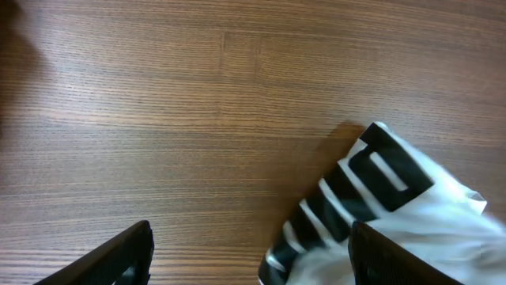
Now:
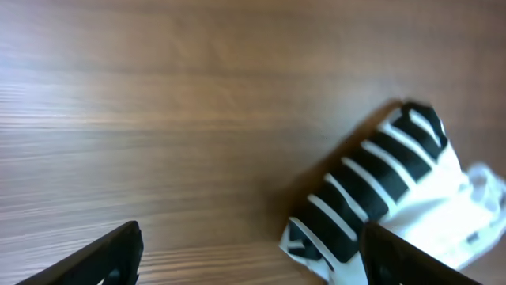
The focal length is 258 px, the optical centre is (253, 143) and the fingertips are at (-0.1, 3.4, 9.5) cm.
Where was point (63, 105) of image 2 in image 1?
[123, 106]
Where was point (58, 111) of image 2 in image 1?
[117, 110]
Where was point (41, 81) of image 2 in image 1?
[107, 83]
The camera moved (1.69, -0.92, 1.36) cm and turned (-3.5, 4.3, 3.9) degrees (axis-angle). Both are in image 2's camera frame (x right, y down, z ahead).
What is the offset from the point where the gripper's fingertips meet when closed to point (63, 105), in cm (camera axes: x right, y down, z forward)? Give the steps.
Match in image 1: (123, 106)
Lens distortion: small
Without the rotation = (123, 106) rotated by (3.5, -4.3, -3.9) degrees = (93, 98)
Disparity in x = 93 - 63 = 30 px
Pixels from centre = 93 - 253 = -160 px
Depth = (focal length × move right - pixels from centre × move ahead) / disparity = (258 × 1.69 - (-160) × 1.36) / 30 = (436.02 - (-217.6)) / 30 = 653.62 / 30 = 21.8 cm
Right of the camera ≈ -16.3 cm
Down from the camera ≈ -3.2 cm
Offset = (right, down, depth) - fingertips = (-16.3, -3.2, 21.8) - (-0.1, 3.4, 9.5) = (-16.2, -6.6, 12.3) cm
If I closed now, would that point be between the fingertips? no
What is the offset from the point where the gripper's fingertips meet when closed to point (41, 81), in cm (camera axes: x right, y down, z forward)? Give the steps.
Match in image 1: (107, 83)
Lens distortion: small
Without the rotation = (107, 83) rotated by (3.5, -4.3, -3.9) degrees = (73, 74)
Disparity in x = 73 - 41 = 32 px
Pixels from centre = 73 - 253 = -180 px
Depth = (focal length × move right - pixels from centre × move ahead) / disparity = (258 × 1.69 - (-180) × 1.36) / 32 = (436.02 - (-244.8)) / 32 = 680.82 / 32 = 21.3 cm
Right of the camera ≈ -17.8 cm
Down from the camera ≈ -5.2 cm
Offset = (right, down, depth) - fingertips = (-17.8, -5.2, 21.3) - (-0.1, 3.4, 9.5) = (-17.7, -8.6, 11.8) cm
If I closed now, would that point be between the fingertips? no
